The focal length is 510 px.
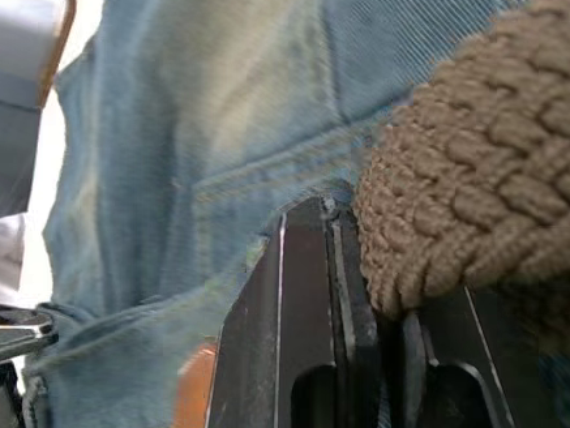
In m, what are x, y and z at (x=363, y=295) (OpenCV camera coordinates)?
(0.010, 0.010, 0.065)

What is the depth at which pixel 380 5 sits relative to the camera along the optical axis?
11.5cm

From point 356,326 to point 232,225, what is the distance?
0.099 metres

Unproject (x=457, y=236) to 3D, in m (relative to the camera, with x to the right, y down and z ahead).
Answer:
(0.020, 0.003, 0.059)

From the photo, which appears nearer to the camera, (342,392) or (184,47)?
(342,392)

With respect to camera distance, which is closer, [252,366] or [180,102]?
[252,366]

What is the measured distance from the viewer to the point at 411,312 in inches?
2.41

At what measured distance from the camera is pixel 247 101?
0.518ft

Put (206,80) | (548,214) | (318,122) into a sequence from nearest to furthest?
(548,214) < (318,122) < (206,80)

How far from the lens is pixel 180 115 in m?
0.191

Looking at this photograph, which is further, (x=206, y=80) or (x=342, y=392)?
(x=206, y=80)

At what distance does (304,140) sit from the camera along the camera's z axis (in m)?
0.136

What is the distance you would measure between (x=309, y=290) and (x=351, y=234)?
0.043 ft

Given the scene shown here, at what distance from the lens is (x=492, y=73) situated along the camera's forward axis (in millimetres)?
61

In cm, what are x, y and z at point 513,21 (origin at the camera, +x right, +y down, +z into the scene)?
(2.9, -2.5, 6.3)

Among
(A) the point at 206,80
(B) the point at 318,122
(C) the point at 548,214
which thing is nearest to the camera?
(C) the point at 548,214

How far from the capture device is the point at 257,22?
0.529 ft

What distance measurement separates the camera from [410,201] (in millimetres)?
65

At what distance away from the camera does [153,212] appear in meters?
0.200

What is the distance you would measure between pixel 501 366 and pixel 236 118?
123 mm

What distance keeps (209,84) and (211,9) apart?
0.095ft
